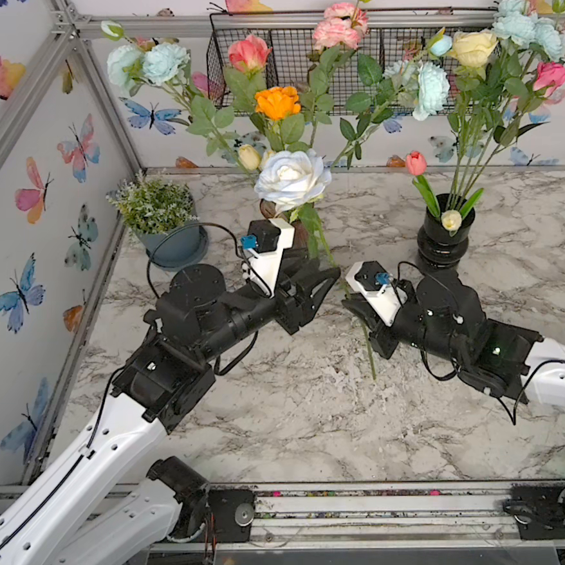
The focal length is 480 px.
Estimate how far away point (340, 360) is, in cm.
91.6
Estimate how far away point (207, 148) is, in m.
0.805
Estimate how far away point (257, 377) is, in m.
0.898
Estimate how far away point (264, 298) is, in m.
0.592
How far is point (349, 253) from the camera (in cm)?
107.3
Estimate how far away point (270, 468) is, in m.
0.805
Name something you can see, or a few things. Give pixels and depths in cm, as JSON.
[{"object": "yellow rose flower", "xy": [472, 50], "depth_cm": 78.5}, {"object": "black ribbed vase", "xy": [432, 235], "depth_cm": 93.9}, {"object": "green artificial bush plant", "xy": [152, 206], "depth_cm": 93.3}, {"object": "red tulip flower", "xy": [416, 163], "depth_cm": 82.3}, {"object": "blue plant pot", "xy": [172, 253], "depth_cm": 101.7}, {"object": "orange flower", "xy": [276, 103], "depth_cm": 81.4}]
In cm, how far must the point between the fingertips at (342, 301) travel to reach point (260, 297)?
18.6
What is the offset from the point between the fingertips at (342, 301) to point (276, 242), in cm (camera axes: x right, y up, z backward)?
-7.7, 10.1, 17.6
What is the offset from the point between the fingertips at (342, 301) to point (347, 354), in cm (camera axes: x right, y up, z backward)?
0.9, -13.2, -17.9
